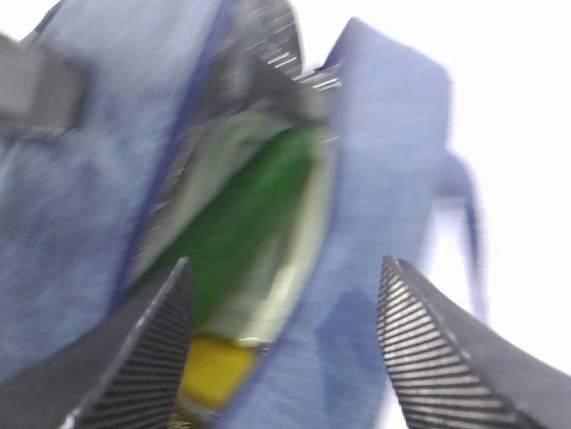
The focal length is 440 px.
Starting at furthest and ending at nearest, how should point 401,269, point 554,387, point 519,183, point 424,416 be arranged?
1. point 519,183
2. point 401,269
3. point 424,416
4. point 554,387

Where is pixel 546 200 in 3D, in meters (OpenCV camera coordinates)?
(0.181, 0.002, 0.308)

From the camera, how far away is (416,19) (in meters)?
0.37

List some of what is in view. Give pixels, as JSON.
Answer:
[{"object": "lunch box", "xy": [285, 269]}, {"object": "lemon", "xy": [215, 370]}, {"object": "cucumber", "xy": [242, 224]}]

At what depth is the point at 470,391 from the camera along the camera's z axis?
0.07 metres

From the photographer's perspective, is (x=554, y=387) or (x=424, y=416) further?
(x=424, y=416)

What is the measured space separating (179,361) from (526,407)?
7.8 centimetres

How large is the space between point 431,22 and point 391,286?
12.86 inches

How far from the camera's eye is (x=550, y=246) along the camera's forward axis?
0.977 feet

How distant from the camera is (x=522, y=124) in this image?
1.082ft

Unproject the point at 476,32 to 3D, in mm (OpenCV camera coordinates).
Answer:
(155, -135, 362)

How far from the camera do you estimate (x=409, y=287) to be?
9.9cm

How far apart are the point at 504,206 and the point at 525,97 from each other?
91mm

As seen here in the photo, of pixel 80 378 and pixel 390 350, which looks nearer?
pixel 80 378

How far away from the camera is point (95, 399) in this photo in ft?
0.21

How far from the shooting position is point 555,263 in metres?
0.29

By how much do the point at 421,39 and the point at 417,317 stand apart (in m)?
0.33

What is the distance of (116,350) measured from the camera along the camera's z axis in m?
0.08
